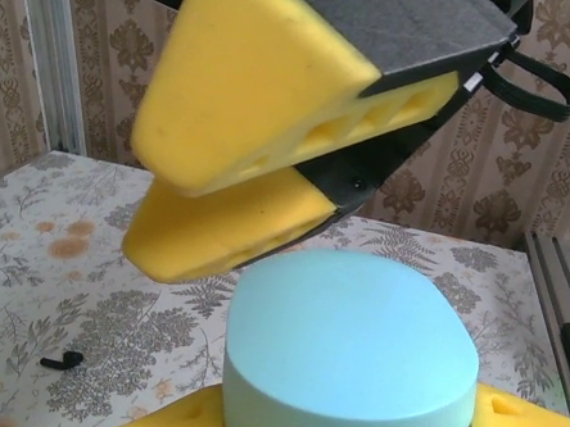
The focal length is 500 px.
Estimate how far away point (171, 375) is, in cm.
42.1
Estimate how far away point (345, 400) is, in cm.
6.4
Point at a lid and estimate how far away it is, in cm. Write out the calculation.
Position in the image: (351, 359)
Edge pixels: (226, 351), (476, 371)
Span in the image = √((476 - 226)² + (371 - 351)²) = 251 px
Real span ≈ 3.6 cm
Distance from the camera = focal length · real span / span in the image = 500 · 3.6 / 251 = 7.2 cm
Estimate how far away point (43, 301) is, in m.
0.471
